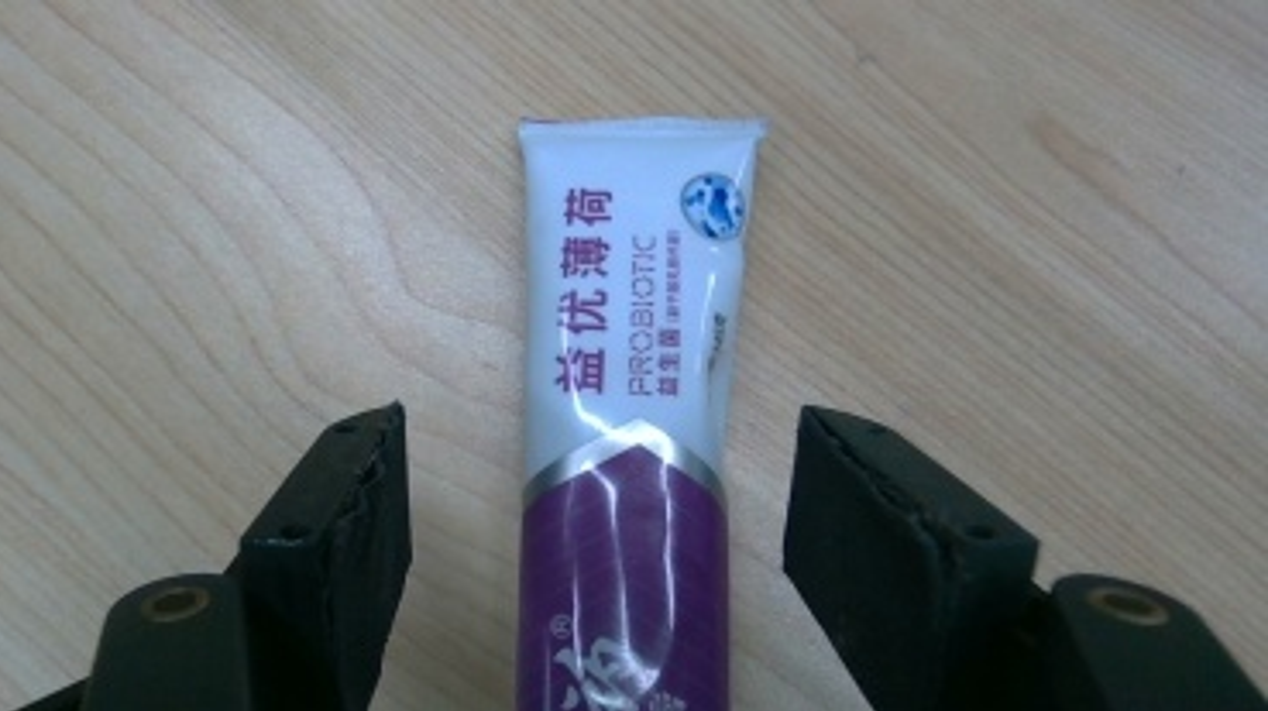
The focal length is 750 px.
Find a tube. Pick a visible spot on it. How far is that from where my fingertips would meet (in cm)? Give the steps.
Where the fingertips would meet: at (597, 455), depth ≈ 11.2 cm
Tube: at (637, 197), depth ≈ 13.1 cm
Ahead = object depth - fingertip depth = 13.1 - 11.2 = 1.9 cm
Right of the fingertips ≈ 0.9 cm
Down from the fingertips ≈ -4.4 cm
Total distance = √(ahead² + right² + down²) = √(1.9² + 0.9² + (-4.4)²) = 4.9 cm
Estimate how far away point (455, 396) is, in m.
0.14
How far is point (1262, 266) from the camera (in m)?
0.14
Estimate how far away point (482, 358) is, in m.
0.14
